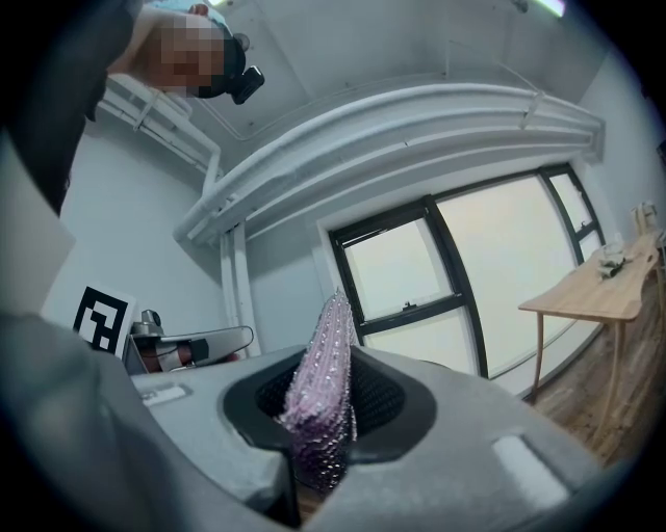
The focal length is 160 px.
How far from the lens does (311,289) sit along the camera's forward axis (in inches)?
43.86

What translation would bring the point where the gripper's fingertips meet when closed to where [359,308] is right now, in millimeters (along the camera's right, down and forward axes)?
(213, 293, 1163)

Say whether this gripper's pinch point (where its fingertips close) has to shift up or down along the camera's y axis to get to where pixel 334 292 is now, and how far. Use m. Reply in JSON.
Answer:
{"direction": "down", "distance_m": 0.121}

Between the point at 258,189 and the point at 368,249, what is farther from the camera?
the point at 368,249

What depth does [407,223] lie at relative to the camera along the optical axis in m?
1.282

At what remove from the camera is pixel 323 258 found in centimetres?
110.6

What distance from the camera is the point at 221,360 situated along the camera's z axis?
13.6 cm

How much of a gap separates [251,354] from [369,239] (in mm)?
1328

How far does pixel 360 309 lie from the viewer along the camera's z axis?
4.171ft

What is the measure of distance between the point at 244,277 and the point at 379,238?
1.165 metres

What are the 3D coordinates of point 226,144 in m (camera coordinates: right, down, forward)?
(-1.235, -1.391, 1.301)

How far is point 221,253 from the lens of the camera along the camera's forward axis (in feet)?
3.867

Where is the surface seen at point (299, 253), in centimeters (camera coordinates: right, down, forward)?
(-27.6, -10.6, 119.4)

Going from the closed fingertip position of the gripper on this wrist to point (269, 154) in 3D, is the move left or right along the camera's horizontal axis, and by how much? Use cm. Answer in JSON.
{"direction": "left", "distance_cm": 35.6}

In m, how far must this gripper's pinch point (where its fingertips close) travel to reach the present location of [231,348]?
0.121

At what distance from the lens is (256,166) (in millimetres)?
754

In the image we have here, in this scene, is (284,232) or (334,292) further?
(284,232)

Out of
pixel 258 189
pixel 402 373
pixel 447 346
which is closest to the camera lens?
pixel 402 373

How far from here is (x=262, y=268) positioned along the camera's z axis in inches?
50.97

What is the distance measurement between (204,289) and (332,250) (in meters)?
1.232

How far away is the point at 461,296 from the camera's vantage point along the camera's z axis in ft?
3.310

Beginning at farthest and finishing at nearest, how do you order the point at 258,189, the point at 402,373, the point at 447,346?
the point at 447,346, the point at 258,189, the point at 402,373

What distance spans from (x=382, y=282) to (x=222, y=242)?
144.3 centimetres

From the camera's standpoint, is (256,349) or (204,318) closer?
(256,349)

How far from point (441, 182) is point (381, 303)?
1.122m

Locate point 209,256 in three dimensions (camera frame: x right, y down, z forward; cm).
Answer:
(-125.8, -10.6, 133.1)

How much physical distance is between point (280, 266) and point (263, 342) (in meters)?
0.669
